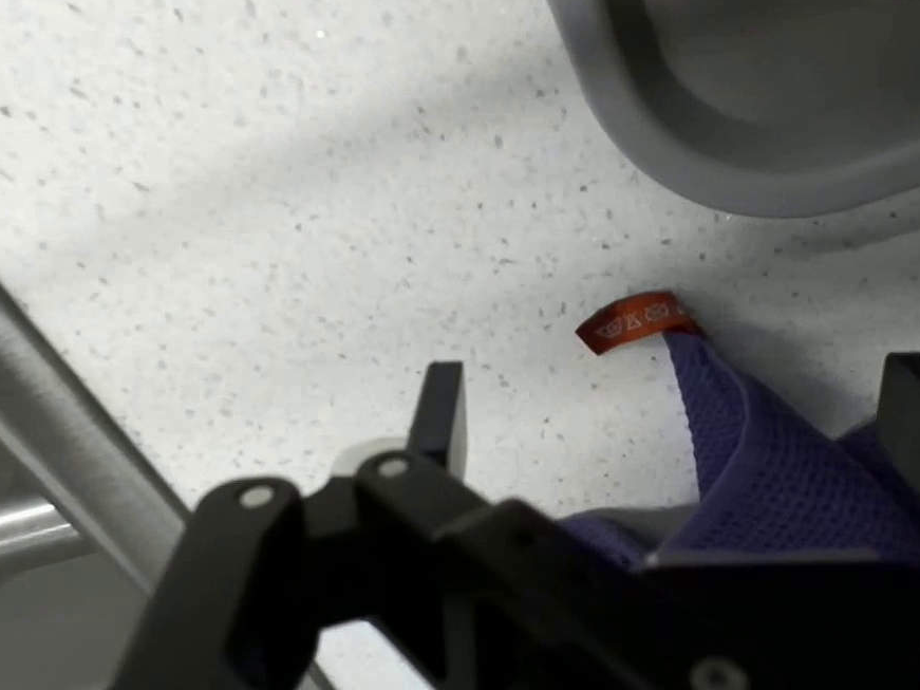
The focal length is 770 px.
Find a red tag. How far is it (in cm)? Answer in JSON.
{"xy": [638, 320], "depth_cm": 22.9}
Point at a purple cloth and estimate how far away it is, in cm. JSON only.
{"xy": [786, 490], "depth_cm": 20.3}
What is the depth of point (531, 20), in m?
0.191
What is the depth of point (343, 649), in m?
0.329
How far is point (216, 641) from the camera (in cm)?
8.1
